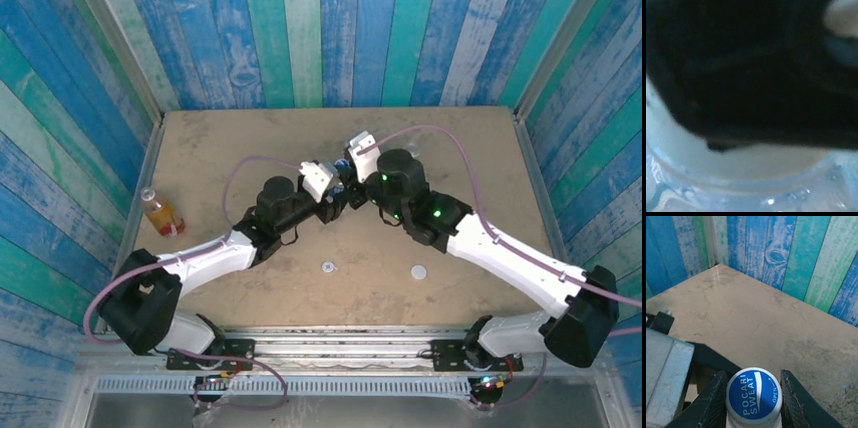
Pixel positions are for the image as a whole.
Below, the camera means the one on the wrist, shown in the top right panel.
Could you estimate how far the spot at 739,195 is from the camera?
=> 2.6 in
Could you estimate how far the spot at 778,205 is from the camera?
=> 2.7 in
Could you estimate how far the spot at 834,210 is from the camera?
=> 2.7 in
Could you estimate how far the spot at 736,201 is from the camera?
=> 2.6 in
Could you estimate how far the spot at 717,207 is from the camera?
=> 2.6 in
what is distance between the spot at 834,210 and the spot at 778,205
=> 0.5 in
